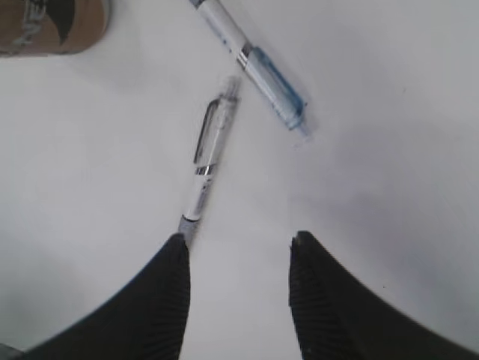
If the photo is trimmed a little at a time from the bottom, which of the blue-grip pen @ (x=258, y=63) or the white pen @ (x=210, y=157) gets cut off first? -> The white pen.
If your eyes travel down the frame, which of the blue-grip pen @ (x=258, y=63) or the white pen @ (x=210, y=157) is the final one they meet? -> The white pen.
